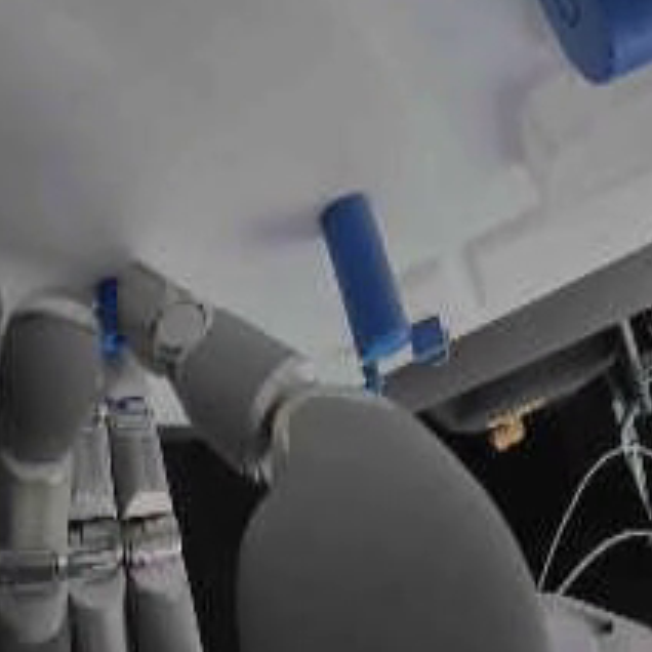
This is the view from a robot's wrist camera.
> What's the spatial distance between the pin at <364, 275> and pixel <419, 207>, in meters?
The 3D distance between the pin at <364, 275> and pixel <419, 207> comes to 0.060 m.
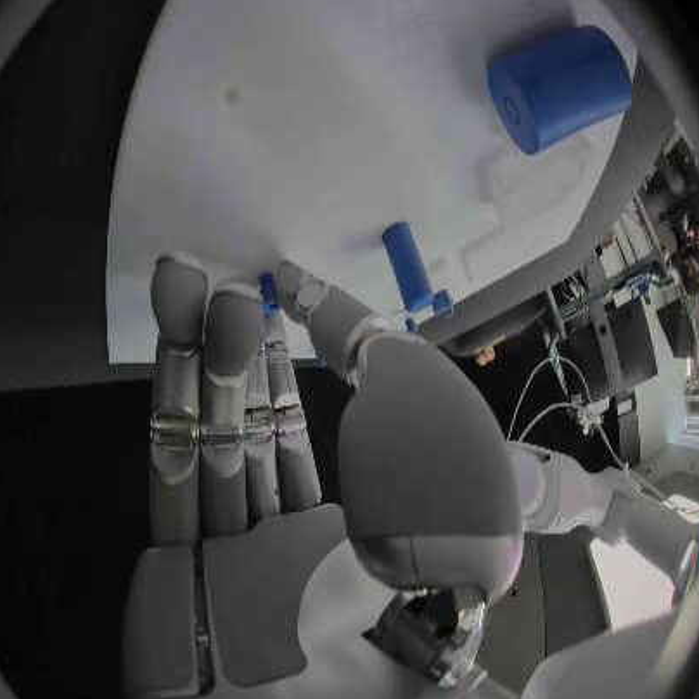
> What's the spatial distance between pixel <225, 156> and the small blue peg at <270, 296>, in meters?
The 3D distance between pixel <225, 156> and the small blue peg at <270, 296> comes to 0.062 m.
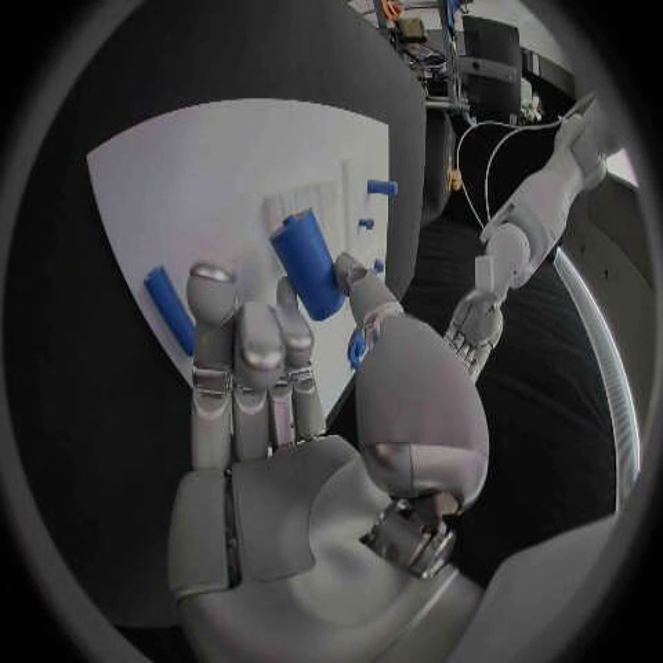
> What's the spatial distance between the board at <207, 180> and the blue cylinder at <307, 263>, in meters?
The 3D distance between the board at <207, 180> and the blue cylinder at <307, 263> comes to 0.083 m.
